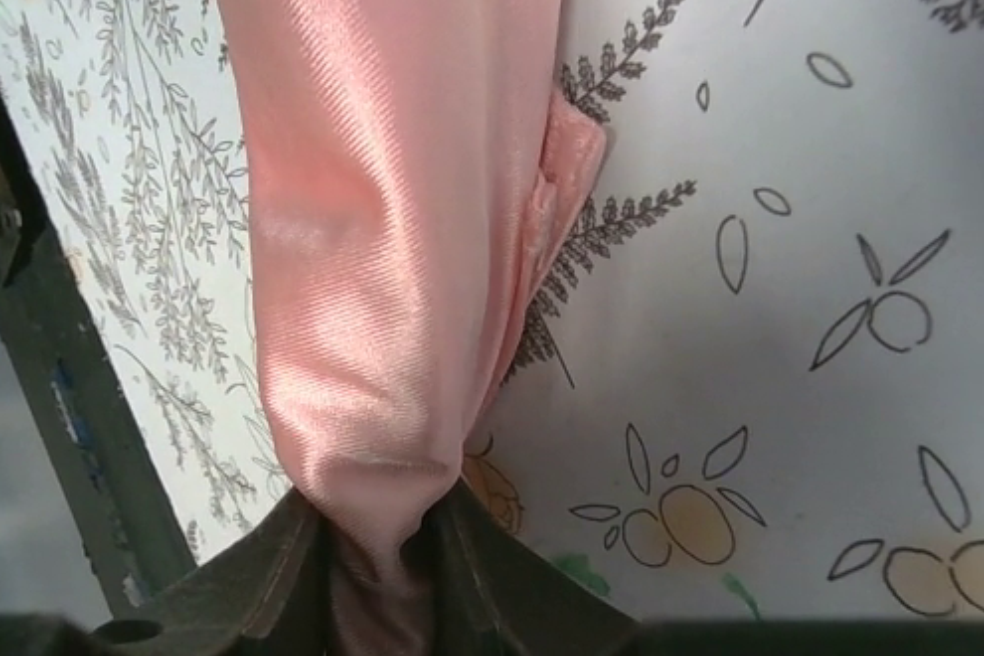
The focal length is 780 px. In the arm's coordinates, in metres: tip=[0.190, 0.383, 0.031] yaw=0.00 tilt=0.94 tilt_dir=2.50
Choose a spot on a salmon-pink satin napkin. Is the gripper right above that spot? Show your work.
Salmon-pink satin napkin: at (420, 160)
Going straight down, the gripper lands at: (435, 459)
Gap right in the picture ≈ 0.031 m
Gap up in the picture ≈ 0.063 m
Picture right, in the arm's axes = (cos(yaw), sin(yaw)) = (cos(0.00), sin(0.00)) = (1.000, 0.000)
Picture up, in the arm's axes = (-sin(yaw), cos(yaw)) = (0.000, 1.000)
Move = gap right × picture right + gap up × picture up = 0.031 × (1.000, 0.000) + 0.063 × (0.000, 1.000) = (0.031, 0.063) m
Goal = tip + move = (0.190, 0.383) + (0.031, 0.063) = (0.221, 0.446) m
Length of the move = √(0.031² + 0.063²) = 0.070 m
Lined up (within 0.02 m)? 0.070 ≥ 0.02, so no
